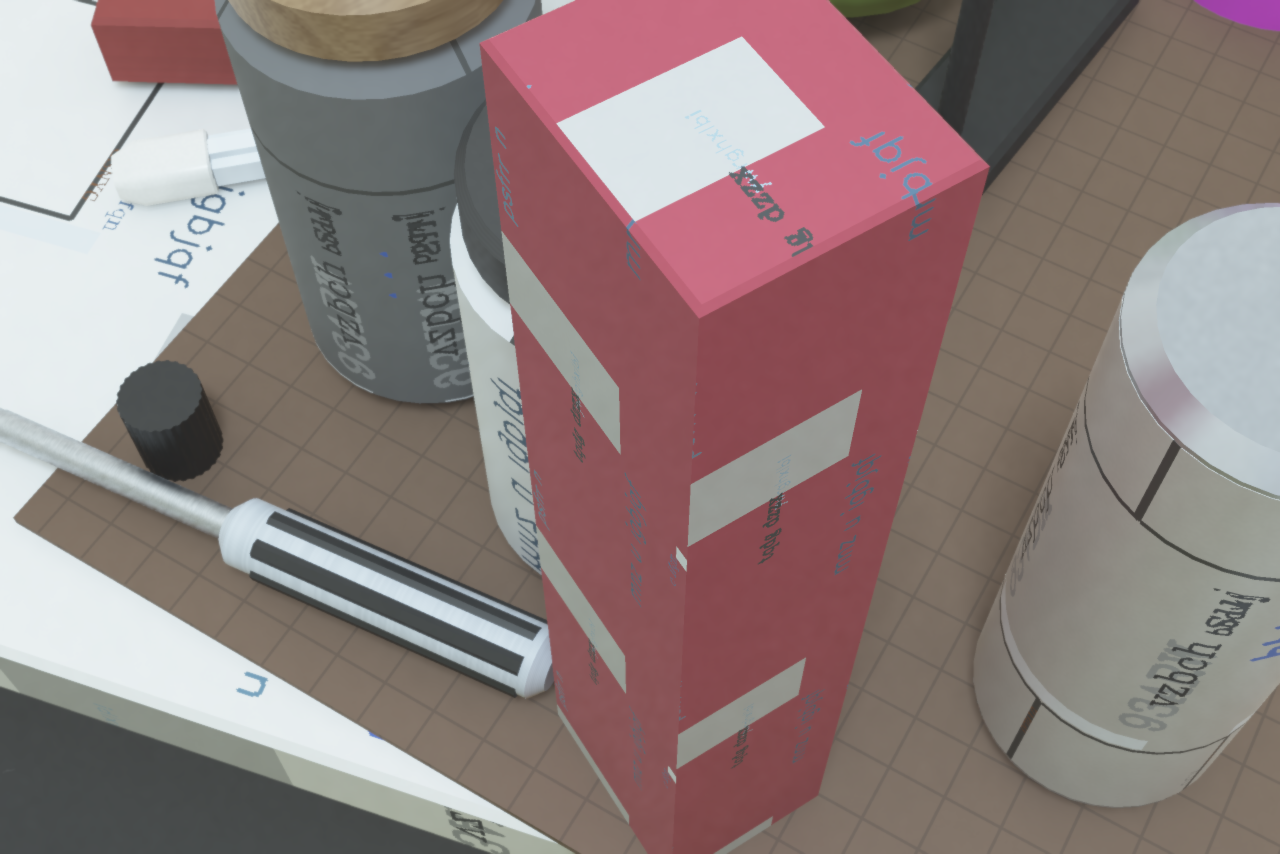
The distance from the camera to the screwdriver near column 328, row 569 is 34.5 cm.
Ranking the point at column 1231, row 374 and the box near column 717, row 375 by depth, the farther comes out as the point at column 1231, row 374.
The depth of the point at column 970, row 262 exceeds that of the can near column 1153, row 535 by 16.0 cm.
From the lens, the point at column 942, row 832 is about 33.2 cm away.
